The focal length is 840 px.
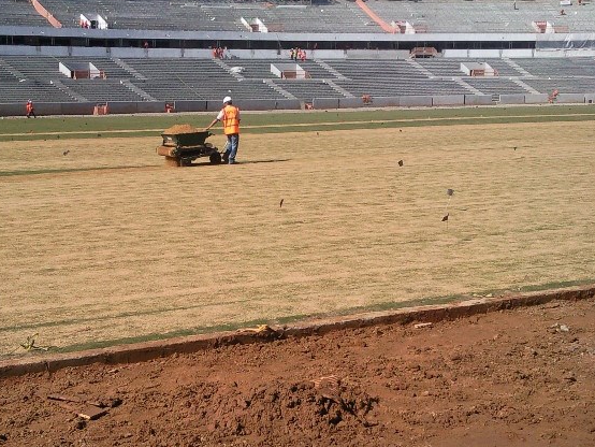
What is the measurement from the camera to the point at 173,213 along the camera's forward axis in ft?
44.6

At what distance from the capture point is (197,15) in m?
76.8

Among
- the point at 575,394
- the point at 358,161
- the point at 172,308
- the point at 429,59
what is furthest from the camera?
the point at 429,59

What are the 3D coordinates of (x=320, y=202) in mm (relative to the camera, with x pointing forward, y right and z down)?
(14742, 402, -366)

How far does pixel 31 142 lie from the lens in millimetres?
28411

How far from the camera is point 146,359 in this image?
673 cm

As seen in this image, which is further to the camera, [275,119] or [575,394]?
[275,119]

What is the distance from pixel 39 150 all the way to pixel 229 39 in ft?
167

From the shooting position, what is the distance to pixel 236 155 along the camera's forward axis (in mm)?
23299

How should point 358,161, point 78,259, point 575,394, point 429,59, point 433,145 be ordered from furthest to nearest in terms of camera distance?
point 429,59 > point 433,145 > point 358,161 > point 78,259 > point 575,394

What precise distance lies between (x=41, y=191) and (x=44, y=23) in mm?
55206

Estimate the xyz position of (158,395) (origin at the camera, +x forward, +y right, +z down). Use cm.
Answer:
(600, -100, 124)

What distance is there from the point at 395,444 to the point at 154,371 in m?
2.10

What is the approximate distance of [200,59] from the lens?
70409 mm

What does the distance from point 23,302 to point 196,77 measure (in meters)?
57.1

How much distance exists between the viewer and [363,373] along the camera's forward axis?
21.2ft

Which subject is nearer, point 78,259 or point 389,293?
point 389,293

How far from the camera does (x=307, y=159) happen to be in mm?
22334

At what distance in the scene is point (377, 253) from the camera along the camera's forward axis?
10.6 meters

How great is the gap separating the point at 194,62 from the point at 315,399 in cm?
6526

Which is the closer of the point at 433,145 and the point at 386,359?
the point at 386,359

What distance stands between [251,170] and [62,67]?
46139 millimetres

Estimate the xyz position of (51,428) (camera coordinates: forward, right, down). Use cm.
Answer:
(545, -162, 134)
